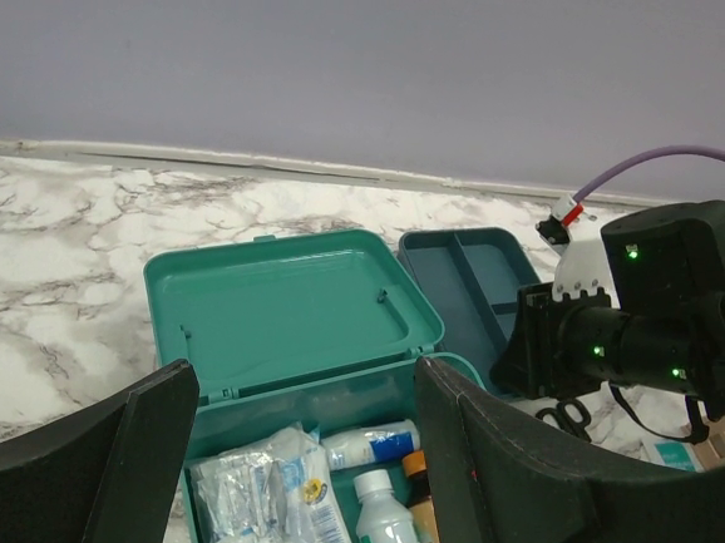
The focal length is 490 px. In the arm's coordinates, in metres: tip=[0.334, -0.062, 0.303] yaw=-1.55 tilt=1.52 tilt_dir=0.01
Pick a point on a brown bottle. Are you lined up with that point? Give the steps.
Brown bottle: pixel (419, 502)
Where the gripper would land if lowered straight down: (254, 530)
Offset right in the image ≈ 0.128 m
Offset up in the image ≈ 0.032 m
Image right, in the arm's axes = (cos(yaw), sin(yaw)) = (cos(-1.55), sin(-1.55)) = (0.021, -1.000)
Image up, in the arm's axes = (-sin(yaw), cos(yaw)) = (1.000, 0.021)
Move = offset right × image right + offset up × image up = 0.128 × (0.021, -1.000) + 0.032 × (1.000, 0.021) = (0.035, -0.127) m
New position = tip + move = (0.334, -0.062) + (0.035, -0.127) = (0.369, -0.189) m
Distance to move = √(0.035² + (-0.127)²) = 0.132 m
Lined up (within 0.02 m)? 0.132 ≥ 0.02, so no
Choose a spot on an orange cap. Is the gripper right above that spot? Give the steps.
Orange cap: pixel (414, 463)
Where the gripper would land if lowered straight down: (254, 530)
Offset right in the image ≈ 0.128 m
Offset up in the image ≈ 0.063 m
Image right, in the arm's axes = (cos(yaw), sin(yaw)) = (cos(-1.55), sin(-1.55)) = (0.021, -1.000)
Image up, in the arm's axes = (-sin(yaw), cos(yaw)) = (1.000, 0.021)
Move = offset right × image right + offset up × image up = 0.128 × (0.021, -1.000) + 0.063 × (1.000, 0.021) = (0.066, -0.127) m
New position = tip + move = (0.334, -0.062) + (0.066, -0.127) = (0.400, -0.189) m
Distance to move = √(0.066² + (-0.127)²) = 0.143 m
Lined up (within 0.02 m)? 0.143 ≥ 0.02, so no
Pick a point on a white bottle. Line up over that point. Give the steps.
White bottle: pixel (386, 533)
Where the gripper would land if lowered straight down: (254, 530)
Offset right in the image ≈ 0.098 m
Offset up in the image ≈ 0.007 m
Image right, in the arm's axes = (cos(yaw), sin(yaw)) = (cos(-1.55), sin(-1.55)) = (0.021, -1.000)
Image up, in the arm's axes = (-sin(yaw), cos(yaw)) = (1.000, 0.021)
Move = offset right × image right + offset up × image up = 0.098 × (0.021, -1.000) + 0.007 × (1.000, 0.021) = (0.009, -0.098) m
New position = tip + move = (0.334, -0.062) + (0.009, -0.098) = (0.343, -0.160) m
Distance to move = √(0.009² + (-0.098)²) = 0.098 m
Lined up already (within 0.02 m)? 0.098 ≥ 0.02, so no
